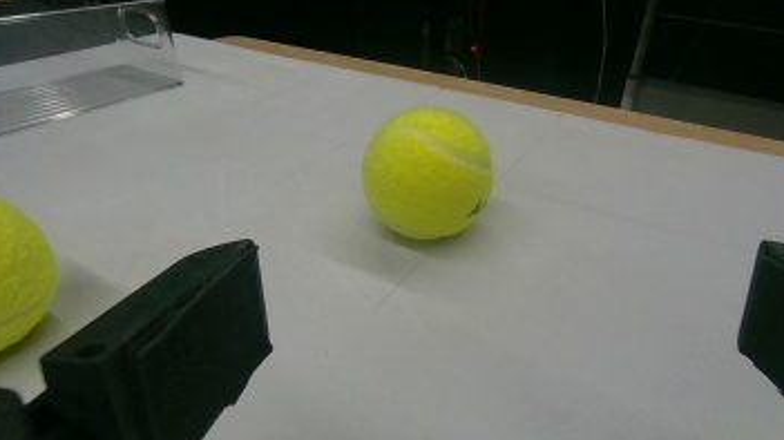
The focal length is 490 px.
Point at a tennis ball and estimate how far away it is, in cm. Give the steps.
Pixel: (427, 157)
Opposite edges: (362, 173), (492, 173)
Span in pixels = 492 - 362 = 130 px
Actual span ≈ 6.2 cm
Distance from the camera = focal length * actual span / span in pixels = 490 * 6.2 / 130 = 23.4 cm
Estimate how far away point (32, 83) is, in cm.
34.9
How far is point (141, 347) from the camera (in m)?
0.058
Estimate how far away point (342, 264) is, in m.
0.240
